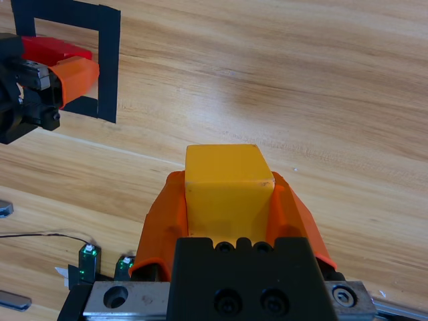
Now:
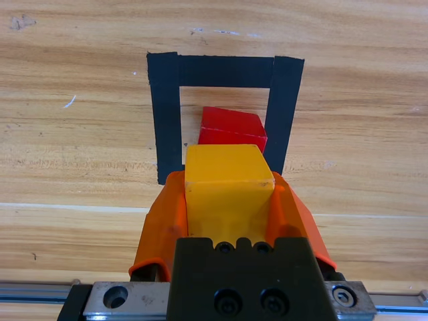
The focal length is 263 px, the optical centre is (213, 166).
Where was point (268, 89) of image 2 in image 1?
[97, 32]
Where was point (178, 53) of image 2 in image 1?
out of view
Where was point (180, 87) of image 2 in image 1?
[35, 19]
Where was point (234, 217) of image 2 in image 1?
moved
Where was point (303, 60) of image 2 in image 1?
[119, 11]
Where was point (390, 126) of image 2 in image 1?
[194, 79]
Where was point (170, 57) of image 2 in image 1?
out of view
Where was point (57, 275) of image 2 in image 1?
out of view
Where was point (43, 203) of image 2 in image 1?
out of view
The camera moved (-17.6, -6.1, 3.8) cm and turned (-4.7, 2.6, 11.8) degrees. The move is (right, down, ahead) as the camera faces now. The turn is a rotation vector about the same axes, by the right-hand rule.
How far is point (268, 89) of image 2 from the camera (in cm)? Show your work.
Match in image 1: (97, 32)
Lens distortion: small
Corrected for the turn = (97, 32) rotated by (4.7, -2.6, -11.8) degrees = (48, 30)
Parallax in x = 48 - 268 = -220 px
Pixels from centre = 48 - 213 = -165 px
Depth = (focal length * move right - pixels from centre * move ahead) / parallax = (263 * (-17.6) - (-165) * 3.8) / (-220) = (-4628.8 - (-627)) / (-220) = -4001.8 / (-220) = 18.2 cm
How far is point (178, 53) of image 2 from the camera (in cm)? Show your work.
Match in image 1: out of view, so can't triangulate
Estimated depth: about 16.9 cm
